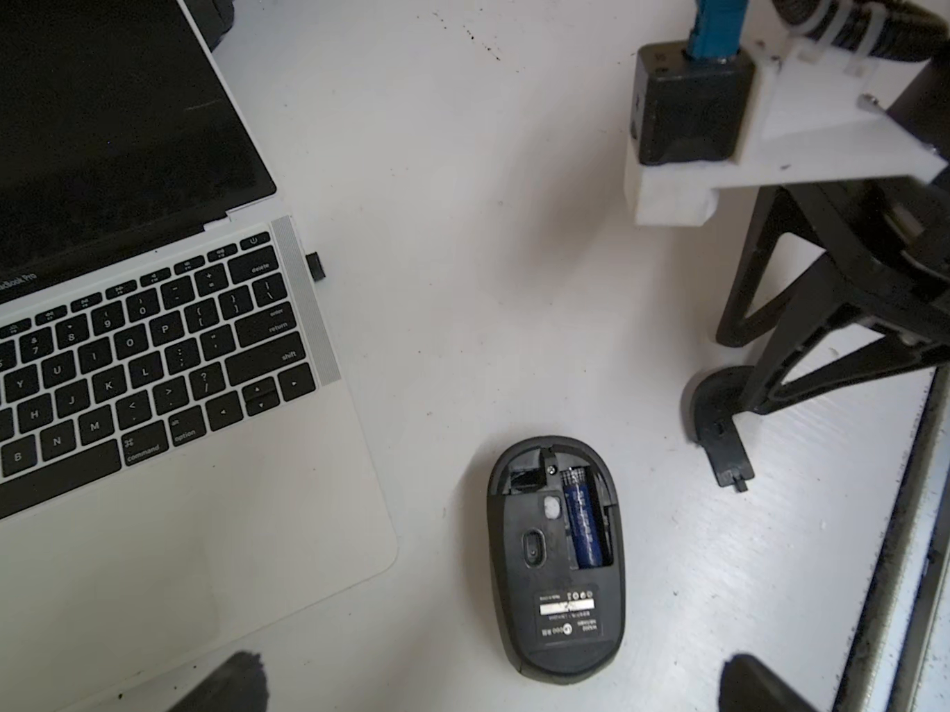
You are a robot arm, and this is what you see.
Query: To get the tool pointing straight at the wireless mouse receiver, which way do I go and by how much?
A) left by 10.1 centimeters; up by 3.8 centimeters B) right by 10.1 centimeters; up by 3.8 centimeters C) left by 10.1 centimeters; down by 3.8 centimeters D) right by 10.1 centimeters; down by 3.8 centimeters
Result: A)
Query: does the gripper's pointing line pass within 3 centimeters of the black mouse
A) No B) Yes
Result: A)
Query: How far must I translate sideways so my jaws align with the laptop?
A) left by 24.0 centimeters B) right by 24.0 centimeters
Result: A)
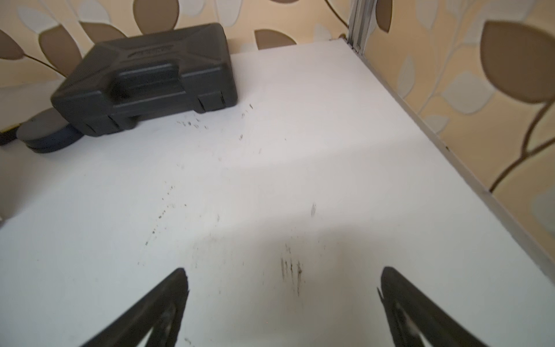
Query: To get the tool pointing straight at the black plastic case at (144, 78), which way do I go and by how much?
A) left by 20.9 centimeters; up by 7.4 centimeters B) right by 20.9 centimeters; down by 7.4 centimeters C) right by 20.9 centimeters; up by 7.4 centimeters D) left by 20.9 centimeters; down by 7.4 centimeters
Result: A)
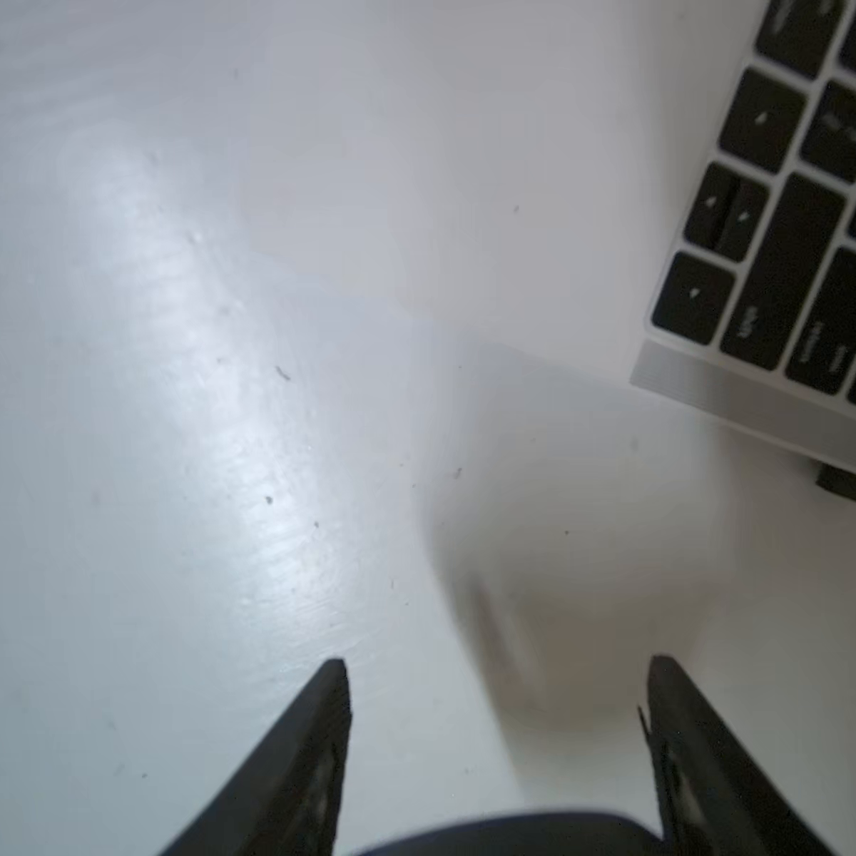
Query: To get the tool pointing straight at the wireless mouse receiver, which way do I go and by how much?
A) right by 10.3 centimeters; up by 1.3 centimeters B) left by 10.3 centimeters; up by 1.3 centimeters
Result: A)
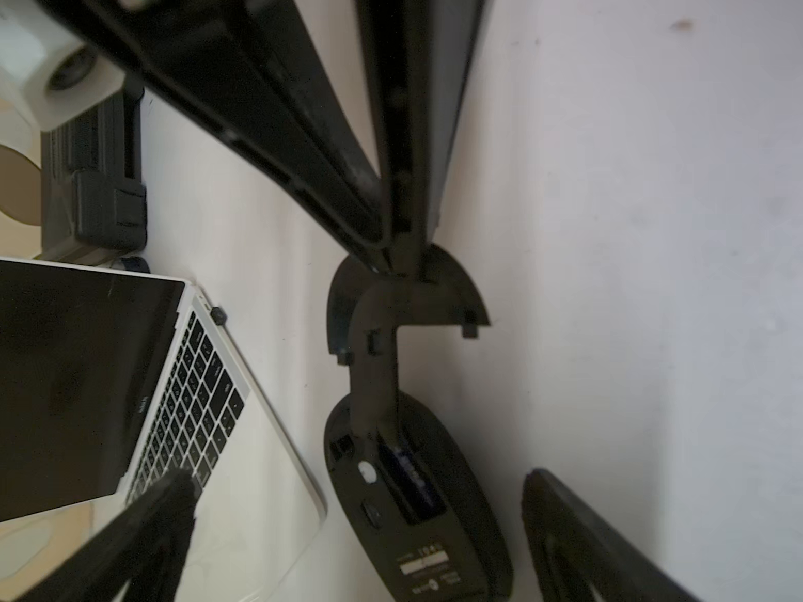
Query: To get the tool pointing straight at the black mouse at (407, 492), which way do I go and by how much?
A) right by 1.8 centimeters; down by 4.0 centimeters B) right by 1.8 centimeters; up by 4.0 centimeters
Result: A)
